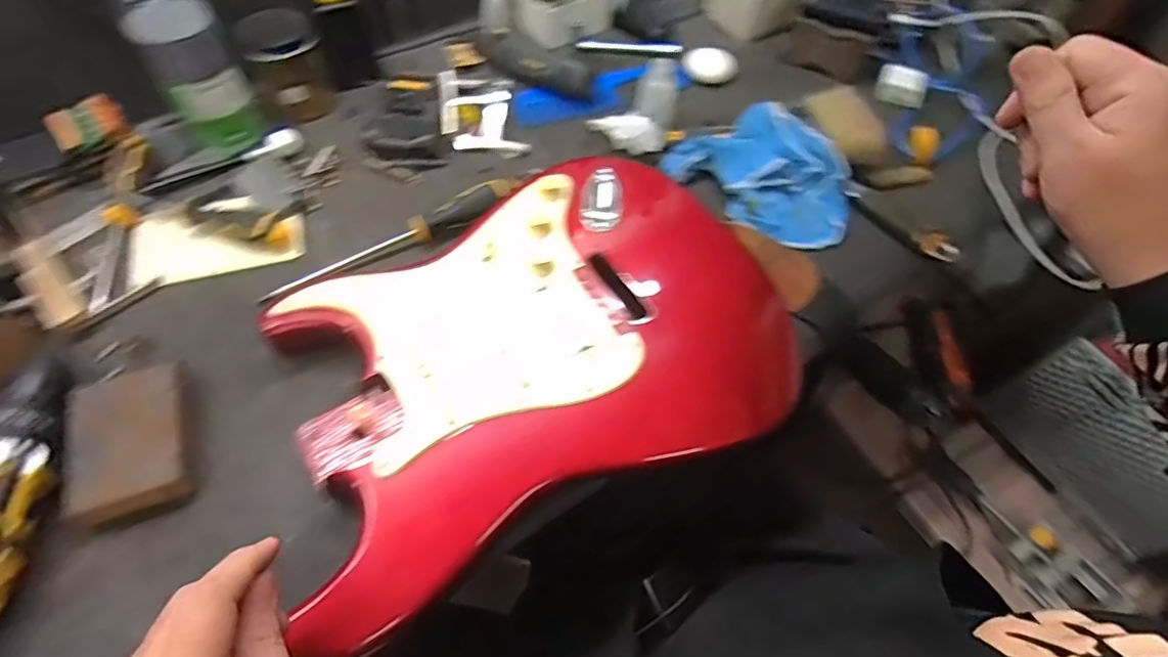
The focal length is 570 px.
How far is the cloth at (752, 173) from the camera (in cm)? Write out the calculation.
Opposite edges: (691, 136), (841, 242)
Actual size across the view ≈ 19.1 cm
Size in pixels = √((841 − 691)² + (242 − 136)²) = 184 px
Depth = focal length × actual size / size in pixels = 570 × 19.1 / 184 = 59.2 cm
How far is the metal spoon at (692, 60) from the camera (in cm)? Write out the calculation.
Opposite edges: (575, 48), (738, 63)
Actual size across the view ≈ 20.5 cm
Size in pixels = √((738 − 575)² + (63 − 48)²) = 164 px
Depth = focal length × actual size / size in pixels = 570 × 20.5 / 164 = 71.2 cm
